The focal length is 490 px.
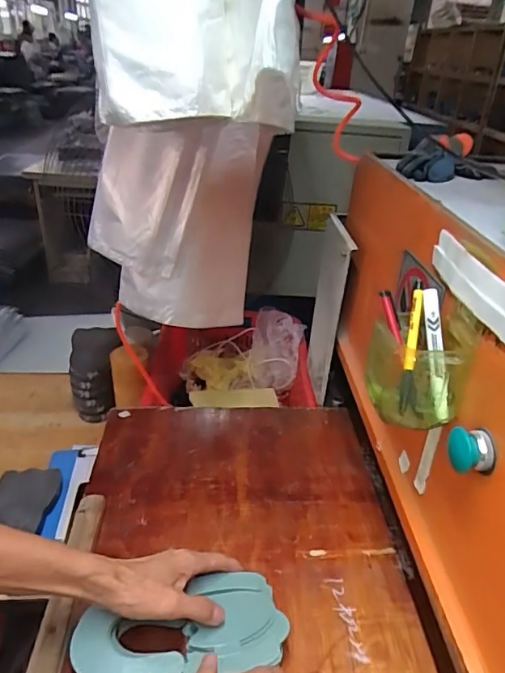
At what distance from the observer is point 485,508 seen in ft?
1.37

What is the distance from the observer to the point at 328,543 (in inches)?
25.43

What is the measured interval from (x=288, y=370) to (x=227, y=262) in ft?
1.67

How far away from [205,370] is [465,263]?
0.84 metres

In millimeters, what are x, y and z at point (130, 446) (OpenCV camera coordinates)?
(-196, 178, 783)

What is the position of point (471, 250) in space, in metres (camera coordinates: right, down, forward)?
(0.203, -0.080, 0.450)

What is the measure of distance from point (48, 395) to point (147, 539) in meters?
0.71

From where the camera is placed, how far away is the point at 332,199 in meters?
1.45

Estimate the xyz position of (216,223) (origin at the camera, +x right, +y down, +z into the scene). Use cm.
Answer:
(-4.9, -15.5, 66.7)

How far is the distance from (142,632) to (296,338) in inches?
28.20

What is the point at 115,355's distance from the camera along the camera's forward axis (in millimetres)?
1034

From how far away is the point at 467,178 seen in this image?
707 millimetres

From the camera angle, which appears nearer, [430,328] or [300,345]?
[430,328]

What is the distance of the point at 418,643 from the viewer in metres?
0.54

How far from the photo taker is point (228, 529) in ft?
2.18

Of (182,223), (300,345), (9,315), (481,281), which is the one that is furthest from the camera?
(9,315)

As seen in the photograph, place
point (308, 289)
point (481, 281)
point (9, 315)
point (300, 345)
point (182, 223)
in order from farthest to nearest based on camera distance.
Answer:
point (9, 315) > point (308, 289) > point (300, 345) > point (182, 223) > point (481, 281)

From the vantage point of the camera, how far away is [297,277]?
4.855ft

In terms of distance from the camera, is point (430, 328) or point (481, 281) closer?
point (481, 281)

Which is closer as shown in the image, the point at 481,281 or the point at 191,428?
the point at 481,281

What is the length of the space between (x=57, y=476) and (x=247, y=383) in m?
0.49

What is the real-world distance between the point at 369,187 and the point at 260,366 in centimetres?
56.6

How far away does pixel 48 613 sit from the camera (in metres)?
0.52
